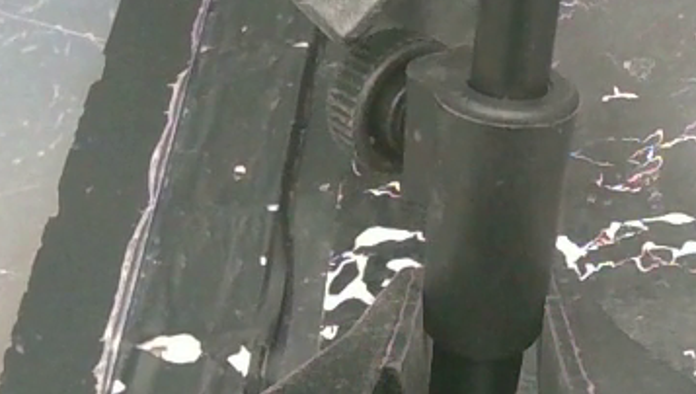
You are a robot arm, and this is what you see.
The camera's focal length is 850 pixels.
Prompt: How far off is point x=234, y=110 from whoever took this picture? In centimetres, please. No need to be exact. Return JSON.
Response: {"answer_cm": 45}

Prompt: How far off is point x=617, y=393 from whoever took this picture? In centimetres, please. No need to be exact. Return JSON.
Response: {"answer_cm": 8}

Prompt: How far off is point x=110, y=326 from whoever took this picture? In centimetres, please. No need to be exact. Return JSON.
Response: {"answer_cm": 41}

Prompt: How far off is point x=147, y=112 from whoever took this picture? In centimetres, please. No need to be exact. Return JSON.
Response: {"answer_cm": 46}

